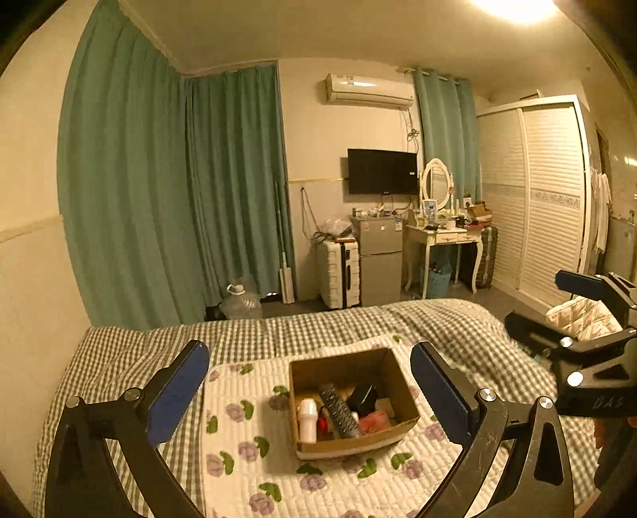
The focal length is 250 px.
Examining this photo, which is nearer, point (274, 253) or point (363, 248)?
point (363, 248)

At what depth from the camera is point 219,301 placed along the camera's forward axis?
2401 mm

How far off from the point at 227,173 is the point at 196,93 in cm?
96.8

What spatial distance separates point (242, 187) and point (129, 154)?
121.6 cm

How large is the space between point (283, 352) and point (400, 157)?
2.175 meters

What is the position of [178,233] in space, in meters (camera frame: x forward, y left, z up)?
(1.753, 1.043, 0.316)

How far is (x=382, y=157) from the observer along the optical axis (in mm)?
2051

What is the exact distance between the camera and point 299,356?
0.617m

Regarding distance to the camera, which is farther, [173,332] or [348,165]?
[348,165]

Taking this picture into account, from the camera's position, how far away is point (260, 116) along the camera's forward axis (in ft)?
6.301

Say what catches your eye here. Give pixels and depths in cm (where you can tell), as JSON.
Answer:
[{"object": "water jug", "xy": [241, 302]}, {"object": "pink packet", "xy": [374, 421], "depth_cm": 40.7}, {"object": "cream padded jacket", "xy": [585, 318]}, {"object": "white bottle", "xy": [307, 420], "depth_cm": 41.6}, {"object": "open cardboard box", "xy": [402, 392], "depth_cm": 41.0}, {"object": "green checked cover", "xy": [318, 326], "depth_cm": 72.7}]

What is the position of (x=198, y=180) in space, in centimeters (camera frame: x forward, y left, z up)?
(202.3, 104.1, 87.3)

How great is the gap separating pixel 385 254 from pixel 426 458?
72.21 inches

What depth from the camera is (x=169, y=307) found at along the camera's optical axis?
1.435 metres

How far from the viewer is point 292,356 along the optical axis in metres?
0.619

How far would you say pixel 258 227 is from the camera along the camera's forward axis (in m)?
2.258

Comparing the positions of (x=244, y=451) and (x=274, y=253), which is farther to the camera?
(x=274, y=253)

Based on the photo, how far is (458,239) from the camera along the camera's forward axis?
196.9 cm
